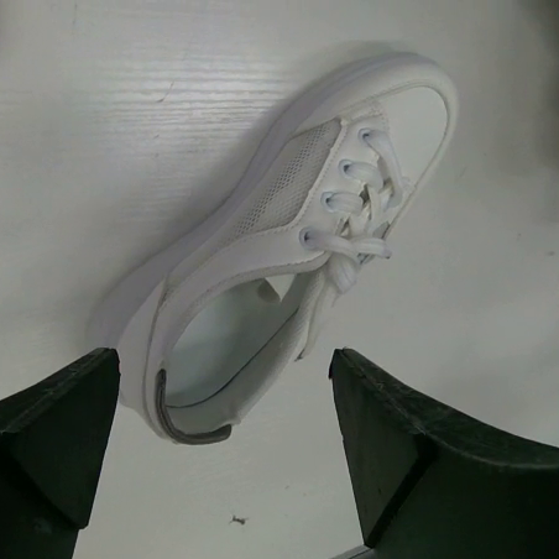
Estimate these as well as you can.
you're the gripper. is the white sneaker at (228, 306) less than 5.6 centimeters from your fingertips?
no

